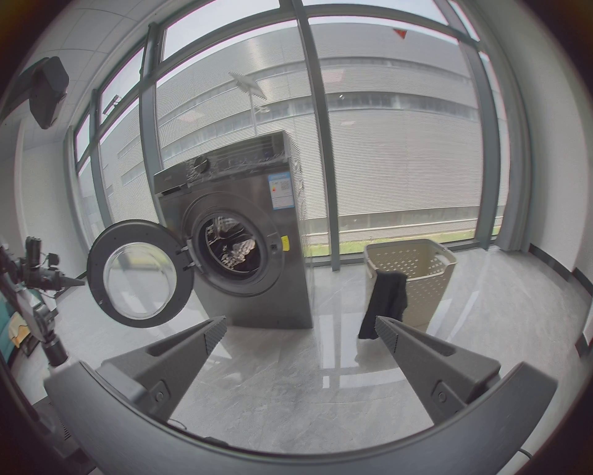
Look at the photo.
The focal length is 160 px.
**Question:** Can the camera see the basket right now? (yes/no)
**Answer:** yes

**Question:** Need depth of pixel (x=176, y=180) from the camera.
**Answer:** Looking through the camera, pixel (x=176, y=180) is about 19.5 inches away.

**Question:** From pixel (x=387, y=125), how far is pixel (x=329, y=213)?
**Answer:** Straight-line distance, pixel (x=387, y=125) to pixel (x=329, y=213): 28.9 inches.

